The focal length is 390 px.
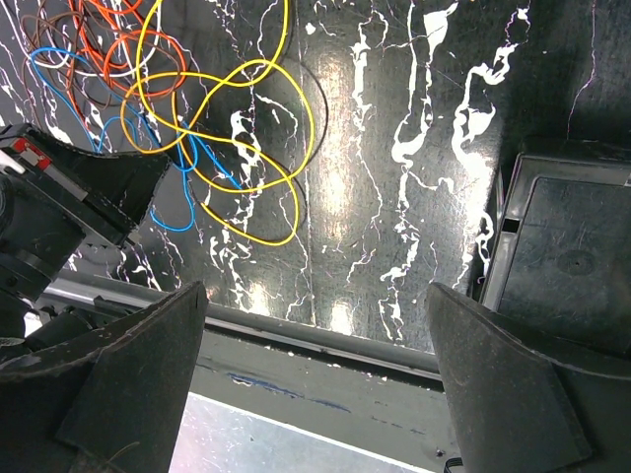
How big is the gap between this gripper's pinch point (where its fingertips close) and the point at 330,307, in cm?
21.5

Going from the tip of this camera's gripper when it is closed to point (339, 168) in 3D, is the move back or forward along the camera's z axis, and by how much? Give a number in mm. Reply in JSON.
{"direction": "forward", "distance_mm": 141}

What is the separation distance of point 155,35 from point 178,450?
0.607 meters

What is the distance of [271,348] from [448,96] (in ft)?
0.988

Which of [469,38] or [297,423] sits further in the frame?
[297,423]

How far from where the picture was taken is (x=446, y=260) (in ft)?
0.960

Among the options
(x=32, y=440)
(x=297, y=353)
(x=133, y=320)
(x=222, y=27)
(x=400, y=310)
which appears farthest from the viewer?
(x=297, y=353)

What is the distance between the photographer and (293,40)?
10.22 inches

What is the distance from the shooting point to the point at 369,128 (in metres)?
0.268

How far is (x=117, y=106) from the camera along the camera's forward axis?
13.46 inches

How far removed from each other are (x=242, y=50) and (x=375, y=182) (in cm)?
13.5

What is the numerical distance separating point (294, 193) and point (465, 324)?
0.224m

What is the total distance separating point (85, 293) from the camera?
0.508 meters

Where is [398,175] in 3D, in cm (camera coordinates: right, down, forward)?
(5.7, -4.6, 27.6)

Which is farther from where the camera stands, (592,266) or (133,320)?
(592,266)

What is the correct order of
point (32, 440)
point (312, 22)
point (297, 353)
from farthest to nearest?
point (297, 353) → point (312, 22) → point (32, 440)

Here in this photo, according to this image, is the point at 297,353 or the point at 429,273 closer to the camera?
the point at 429,273

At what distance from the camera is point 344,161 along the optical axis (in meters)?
0.286

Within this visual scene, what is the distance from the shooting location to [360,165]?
283mm

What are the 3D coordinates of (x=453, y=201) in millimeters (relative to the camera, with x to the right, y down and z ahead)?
(93, -27, 270)

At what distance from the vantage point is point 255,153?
12.27 inches

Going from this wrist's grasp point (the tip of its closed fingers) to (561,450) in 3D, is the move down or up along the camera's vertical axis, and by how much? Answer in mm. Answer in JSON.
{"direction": "down", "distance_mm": 18}

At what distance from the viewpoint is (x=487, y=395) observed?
96 mm

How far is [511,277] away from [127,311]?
43.4 centimetres

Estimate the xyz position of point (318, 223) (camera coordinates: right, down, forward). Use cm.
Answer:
(0.0, -1.5, 32.0)

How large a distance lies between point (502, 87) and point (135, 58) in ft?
0.912

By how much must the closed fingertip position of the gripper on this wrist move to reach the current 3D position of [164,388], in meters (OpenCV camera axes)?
(-0.042, 0.023, -0.041)
